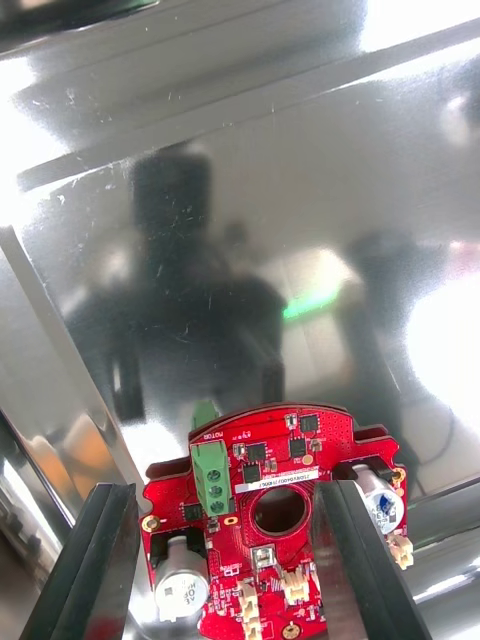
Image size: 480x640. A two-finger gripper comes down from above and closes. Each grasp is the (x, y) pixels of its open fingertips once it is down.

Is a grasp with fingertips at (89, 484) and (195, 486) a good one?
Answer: No

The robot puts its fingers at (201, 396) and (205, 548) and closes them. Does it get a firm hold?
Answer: No

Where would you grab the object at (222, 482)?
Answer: [[156, 480], [260, 469]]

